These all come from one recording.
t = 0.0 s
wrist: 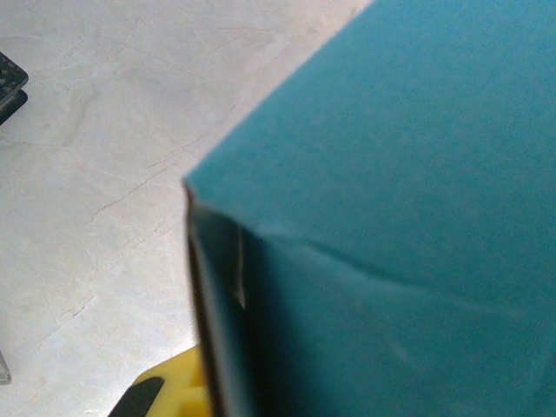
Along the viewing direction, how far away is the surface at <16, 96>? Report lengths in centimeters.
Looks like 18.7 centimetres.
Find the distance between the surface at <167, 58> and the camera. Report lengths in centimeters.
24.1 centimetres, roughly.
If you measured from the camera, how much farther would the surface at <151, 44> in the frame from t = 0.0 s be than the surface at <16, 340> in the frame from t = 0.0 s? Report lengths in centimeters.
The surface at <151, 44> in the frame from t = 0.0 s is 4.3 centimetres farther back.
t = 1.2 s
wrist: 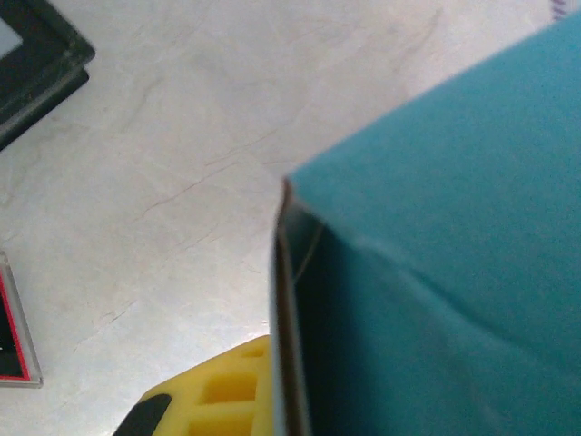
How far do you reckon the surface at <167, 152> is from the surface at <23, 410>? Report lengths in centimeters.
Roughly 15.3 centimetres in a straight line.
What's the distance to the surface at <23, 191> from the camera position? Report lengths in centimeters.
17.3 centimetres.
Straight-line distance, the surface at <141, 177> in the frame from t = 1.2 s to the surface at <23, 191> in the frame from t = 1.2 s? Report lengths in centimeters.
Best guess: 5.6 centimetres.
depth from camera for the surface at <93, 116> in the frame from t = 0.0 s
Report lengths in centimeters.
21.4 centimetres or so.
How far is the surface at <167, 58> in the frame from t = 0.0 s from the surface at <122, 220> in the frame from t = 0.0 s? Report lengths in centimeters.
Roughly 11.8 centimetres.
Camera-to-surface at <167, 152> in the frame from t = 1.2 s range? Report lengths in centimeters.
Maybe 21.0 centimetres.
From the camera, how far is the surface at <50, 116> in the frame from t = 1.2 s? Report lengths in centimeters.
Estimated at 17.8 centimetres.
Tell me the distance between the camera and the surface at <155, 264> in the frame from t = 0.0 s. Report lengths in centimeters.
Approximately 23.8 centimetres.
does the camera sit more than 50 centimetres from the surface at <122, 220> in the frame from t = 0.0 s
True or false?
false
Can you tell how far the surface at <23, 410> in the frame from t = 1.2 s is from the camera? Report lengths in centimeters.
The surface at <23, 410> in the frame from t = 1.2 s sits about 17.9 centimetres away.
